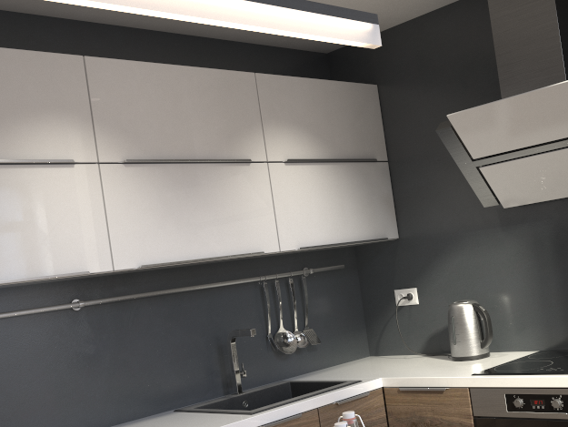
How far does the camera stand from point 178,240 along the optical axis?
3.19 metres

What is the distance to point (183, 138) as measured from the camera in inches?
129

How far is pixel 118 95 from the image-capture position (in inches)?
123

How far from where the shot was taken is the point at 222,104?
3.44m

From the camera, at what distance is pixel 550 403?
2.85 metres

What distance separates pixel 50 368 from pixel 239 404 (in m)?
0.83

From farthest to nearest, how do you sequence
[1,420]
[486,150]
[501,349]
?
[501,349] > [486,150] > [1,420]

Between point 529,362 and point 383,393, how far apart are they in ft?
2.13

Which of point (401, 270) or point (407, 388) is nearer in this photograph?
point (407, 388)

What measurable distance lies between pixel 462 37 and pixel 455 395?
5.47 ft

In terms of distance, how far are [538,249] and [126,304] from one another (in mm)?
1799

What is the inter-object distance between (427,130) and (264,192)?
94cm

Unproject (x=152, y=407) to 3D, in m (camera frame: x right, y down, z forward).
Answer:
(-0.55, 0.81, 3.36)

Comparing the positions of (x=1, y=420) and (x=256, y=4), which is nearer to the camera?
(x=256, y=4)

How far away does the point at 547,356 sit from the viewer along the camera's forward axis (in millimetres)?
3299

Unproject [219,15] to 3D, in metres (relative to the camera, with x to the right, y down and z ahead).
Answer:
(-0.10, -0.30, 1.26)

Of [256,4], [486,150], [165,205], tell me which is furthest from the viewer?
[486,150]

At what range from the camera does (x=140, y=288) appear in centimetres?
341

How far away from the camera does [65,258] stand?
2.86 m

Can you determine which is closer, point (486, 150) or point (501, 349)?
point (486, 150)

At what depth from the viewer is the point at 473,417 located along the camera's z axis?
311 cm

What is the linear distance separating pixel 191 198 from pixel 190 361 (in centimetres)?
75

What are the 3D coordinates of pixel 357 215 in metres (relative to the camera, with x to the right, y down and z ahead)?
(0.36, 0.01, 3.91)
